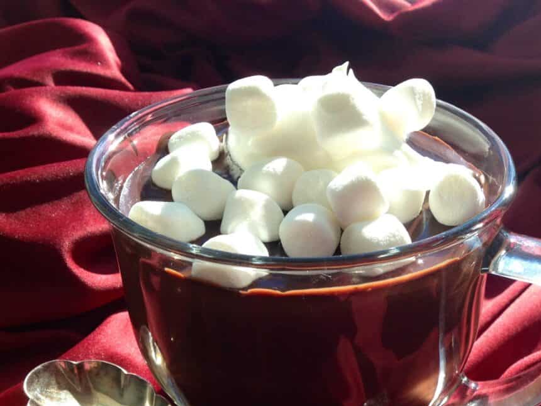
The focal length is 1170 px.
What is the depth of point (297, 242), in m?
0.285
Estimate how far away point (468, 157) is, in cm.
34.4
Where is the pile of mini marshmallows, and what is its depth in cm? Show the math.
Position in the image: (309, 171)
Edges: (134, 205), (463, 166)
Size in the image = sqrt((463 - 134)**2 + (205 - 166)**2) = 331 px
Real size ~ 8.6 cm
Depth = focal length * real size / size in the image = 1170 * 8.6 / 331 = 30.4 cm
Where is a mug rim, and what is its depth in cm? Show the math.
Position in the image: (287, 262)
Edges: (87, 191), (503, 211)
Size in the image = sqrt((503 - 87)**2 + (211 - 191)**2) = 416 px
Real size ~ 10.0 cm
Depth = focal length * real size / size in the image = 1170 * 10.0 / 416 = 28.1 cm
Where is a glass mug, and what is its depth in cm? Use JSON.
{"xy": [333, 308], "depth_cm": 28.1}
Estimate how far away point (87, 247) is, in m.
0.410
